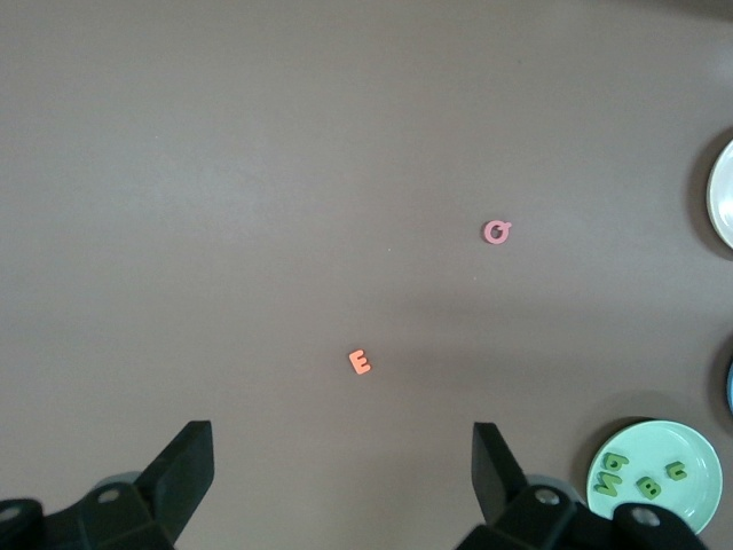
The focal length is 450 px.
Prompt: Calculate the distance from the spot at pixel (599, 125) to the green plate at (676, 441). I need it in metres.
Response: approx. 0.475 m

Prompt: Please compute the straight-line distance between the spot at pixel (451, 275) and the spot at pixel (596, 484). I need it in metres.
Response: approx. 0.378 m

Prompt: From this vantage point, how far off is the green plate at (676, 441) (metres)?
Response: approx. 0.651 m

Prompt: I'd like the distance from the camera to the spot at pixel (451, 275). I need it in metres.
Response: approx. 0.623 m

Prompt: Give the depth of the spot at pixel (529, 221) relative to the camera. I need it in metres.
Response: approx. 0.620 m

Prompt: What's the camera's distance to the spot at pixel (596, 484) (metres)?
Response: approx. 0.649 m

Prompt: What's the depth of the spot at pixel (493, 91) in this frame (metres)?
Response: approx. 0.602 m

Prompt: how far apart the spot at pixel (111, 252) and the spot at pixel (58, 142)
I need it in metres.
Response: approx. 0.159 m

